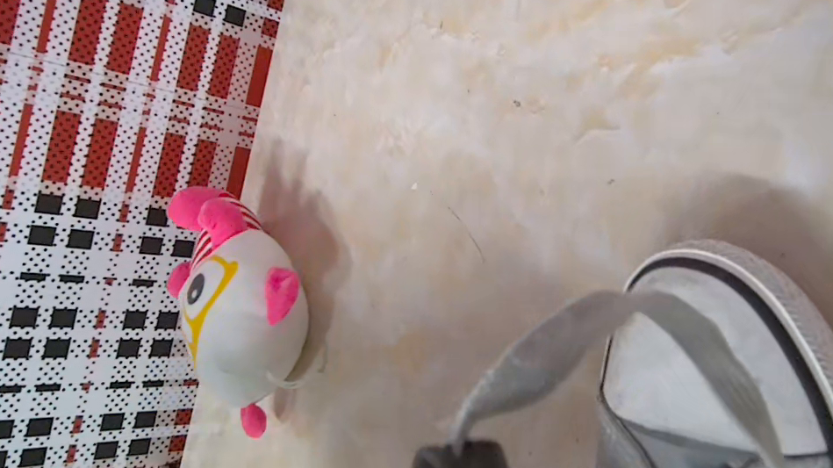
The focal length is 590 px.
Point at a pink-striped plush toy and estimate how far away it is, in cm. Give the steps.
Pixel: (239, 293)
Edges: (187, 324), (300, 285)
Apparent size = sqrt((300 - 187)**2 + (324 - 285)**2) = 120 px
Physical size ~ 9.0 cm
Depth = focal length * physical size / apparent size = 590 * 9.0 / 120 = 44.2 cm
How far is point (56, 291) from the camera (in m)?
0.62
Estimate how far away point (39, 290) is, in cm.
61.0
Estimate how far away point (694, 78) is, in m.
0.24
